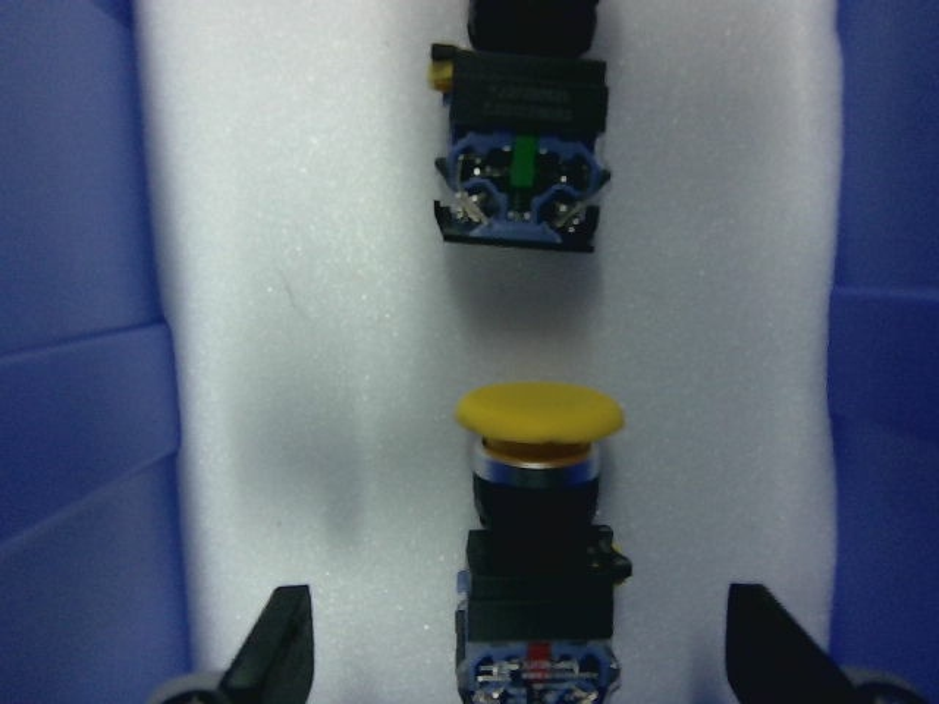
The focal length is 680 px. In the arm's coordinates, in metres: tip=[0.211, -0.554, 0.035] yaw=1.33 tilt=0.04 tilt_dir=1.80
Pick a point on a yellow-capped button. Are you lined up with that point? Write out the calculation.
Yellow-capped button: at (536, 514)
Going straight down, the gripper lands at: (526, 598)
Gap right in the picture ≈ 0.002 m
Gap up in the picture ≈ 0.023 m
Picture right, in the arm's axes = (cos(yaw), sin(yaw)) = (cos(1.33), sin(1.33)) = (0.238, 0.971)
Picture up, in the arm's axes = (-sin(yaw), cos(yaw)) = (-0.971, 0.238)
Move = gap right × picture right + gap up × picture up = 0.002 × (0.238, 0.971) + 0.023 × (-0.971, 0.238) = (-0.022, 0.007) m
New position = tip + move = (0.211, -0.554) + (-0.022, 0.007) = (0.189, -0.547) m
Length of the move = √((-0.022)² + 0.007²) = 0.023 m
Lined up (within 0.02 m)? 0.023 ≥ 0.02, so no
